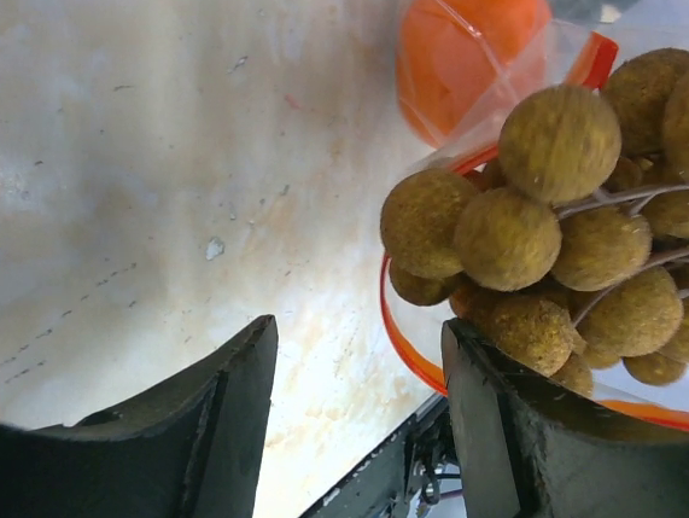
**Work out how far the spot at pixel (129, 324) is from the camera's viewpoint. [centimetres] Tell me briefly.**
About 14.8 centimeters from the camera.

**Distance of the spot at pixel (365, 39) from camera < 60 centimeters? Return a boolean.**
true

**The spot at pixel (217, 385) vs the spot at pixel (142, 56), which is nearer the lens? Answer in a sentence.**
It's the spot at pixel (217, 385).

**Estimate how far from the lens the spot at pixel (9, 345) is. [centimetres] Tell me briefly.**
Estimated at 11.9 centimeters.

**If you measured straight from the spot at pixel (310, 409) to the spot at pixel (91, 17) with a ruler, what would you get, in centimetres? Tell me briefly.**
About 20.4 centimeters apart.

